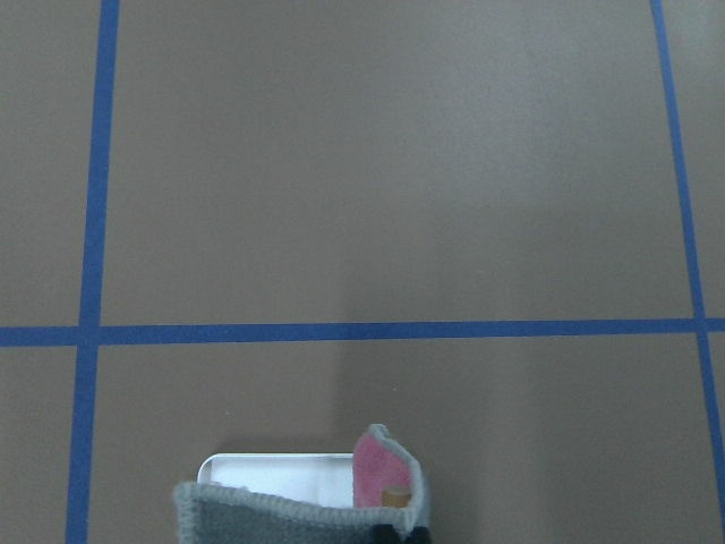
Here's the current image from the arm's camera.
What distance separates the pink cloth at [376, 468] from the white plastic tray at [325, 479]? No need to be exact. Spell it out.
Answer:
Ten centimetres
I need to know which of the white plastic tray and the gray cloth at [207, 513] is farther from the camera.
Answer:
The white plastic tray
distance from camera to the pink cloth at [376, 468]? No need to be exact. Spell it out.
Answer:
Twenty-one centimetres
